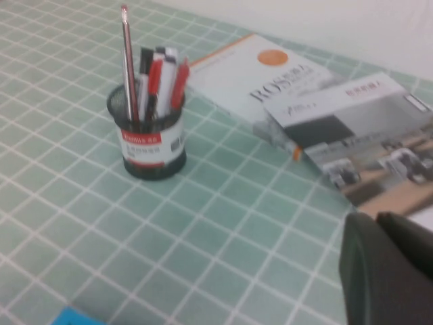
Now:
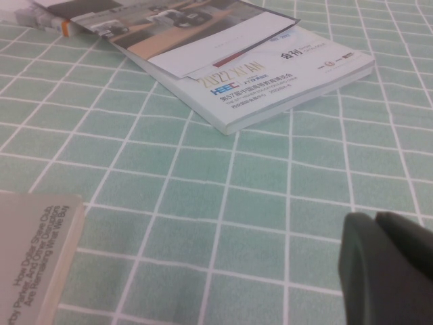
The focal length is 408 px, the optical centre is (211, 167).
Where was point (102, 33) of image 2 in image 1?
[333, 178]
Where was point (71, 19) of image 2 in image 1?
[304, 150]
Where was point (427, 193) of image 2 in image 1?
out of view
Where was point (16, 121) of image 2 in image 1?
[250, 274]
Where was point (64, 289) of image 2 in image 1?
out of view
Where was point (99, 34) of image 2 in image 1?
[331, 179]
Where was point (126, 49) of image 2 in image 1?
[356, 207]
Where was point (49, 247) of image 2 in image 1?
out of view
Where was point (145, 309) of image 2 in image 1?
out of view
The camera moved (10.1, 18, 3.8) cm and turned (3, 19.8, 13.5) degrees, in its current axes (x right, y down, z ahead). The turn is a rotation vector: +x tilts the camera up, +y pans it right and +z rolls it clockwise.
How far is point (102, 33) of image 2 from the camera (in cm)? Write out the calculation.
Match in image 1: (333, 178)
Lens distortion: small
Without the rotation = (333, 178) rotated by (-3, -19.8, -13.5) degrees = (192, 187)
Shift in y = 187 - 33 = 154 px
Pixels from centre = 187 - 167 = 20 px
Depth = (focal length · move down - pixels from centre · move ahead) / shift = (408 · 18 - 20 · 3.8) / 154 = (7344 - 76) / 154 = 7268 / 154 = 47.2 cm
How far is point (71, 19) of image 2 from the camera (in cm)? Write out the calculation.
Match in image 1: (304, 150)
Lens distortion: small
Without the rotation = (304, 150) rotated by (-3, -19.8, -13.5) degrees = (159, 167)
Shift in y = 167 - 19 = 148 px
Pixels from centre = 167 - 167 = 0 px
Depth = (focal length · move down - pixels from centre · move ahead) / shift = (408 · 18 - 0 · 3.8) / 148 = (7344 - 0) / 148 = 7344 / 148 = 49.6 cm
